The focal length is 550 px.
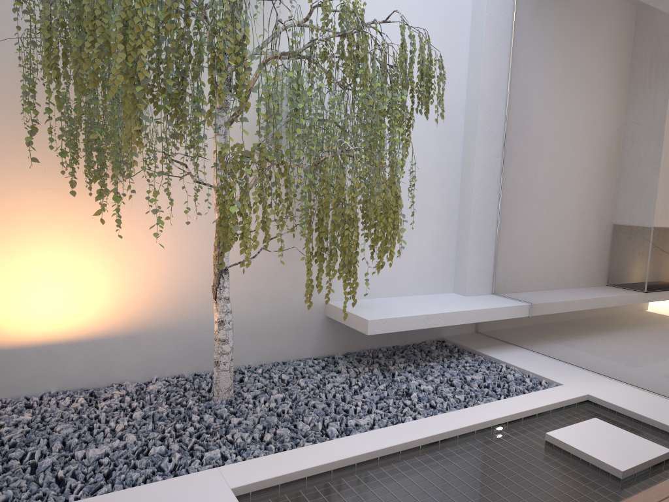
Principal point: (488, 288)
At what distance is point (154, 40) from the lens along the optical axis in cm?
188

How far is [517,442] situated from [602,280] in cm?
149

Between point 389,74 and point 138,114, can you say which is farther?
point 389,74

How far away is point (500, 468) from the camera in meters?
2.58

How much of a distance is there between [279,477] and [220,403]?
1.06 metres

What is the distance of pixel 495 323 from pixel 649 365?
1591 mm

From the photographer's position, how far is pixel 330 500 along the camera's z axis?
2.23m

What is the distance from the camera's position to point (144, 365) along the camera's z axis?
11.2 ft

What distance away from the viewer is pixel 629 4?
144 inches

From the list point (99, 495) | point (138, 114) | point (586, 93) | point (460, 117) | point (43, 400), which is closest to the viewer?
point (138, 114)

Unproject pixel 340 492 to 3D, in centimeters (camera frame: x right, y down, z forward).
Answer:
(-61, 85, 229)

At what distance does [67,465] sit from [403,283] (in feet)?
8.30

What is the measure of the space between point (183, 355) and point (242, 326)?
0.39 m

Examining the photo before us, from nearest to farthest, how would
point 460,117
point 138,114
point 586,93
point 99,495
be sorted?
point 138,114 < point 99,495 < point 586,93 < point 460,117

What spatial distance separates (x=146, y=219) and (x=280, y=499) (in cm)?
207

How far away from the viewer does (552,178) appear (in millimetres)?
4254

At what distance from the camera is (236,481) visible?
2241 millimetres

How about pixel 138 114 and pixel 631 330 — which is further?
pixel 631 330

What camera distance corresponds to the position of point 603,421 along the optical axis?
3102 mm

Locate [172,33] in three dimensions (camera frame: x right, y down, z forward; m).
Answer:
(-1.14, -0.90, 1.94)

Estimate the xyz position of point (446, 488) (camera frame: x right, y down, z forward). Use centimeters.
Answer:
(-17, 87, 237)

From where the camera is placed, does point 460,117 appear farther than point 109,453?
Yes

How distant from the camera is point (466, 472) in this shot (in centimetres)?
253
